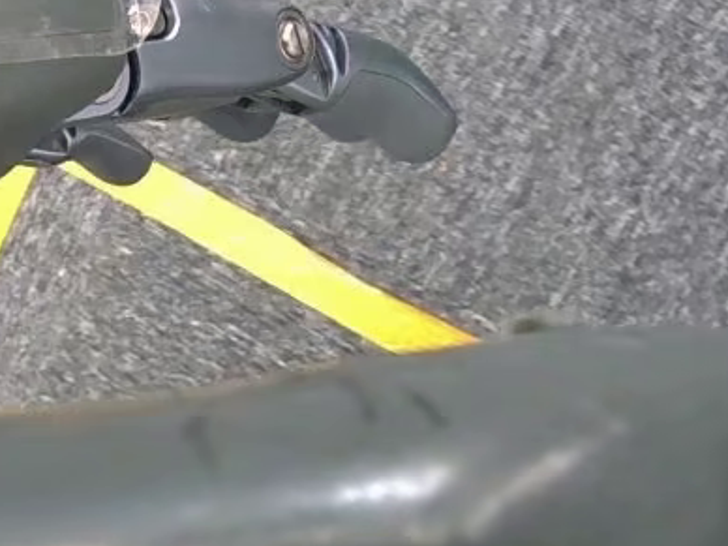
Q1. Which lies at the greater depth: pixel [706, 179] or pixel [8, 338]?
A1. pixel [8, 338]

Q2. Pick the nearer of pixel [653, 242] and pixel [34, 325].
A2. pixel [653, 242]

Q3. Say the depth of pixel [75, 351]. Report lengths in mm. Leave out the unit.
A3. 285

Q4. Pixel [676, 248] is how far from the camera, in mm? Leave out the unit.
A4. 236

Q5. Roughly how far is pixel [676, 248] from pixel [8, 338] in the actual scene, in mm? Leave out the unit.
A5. 227

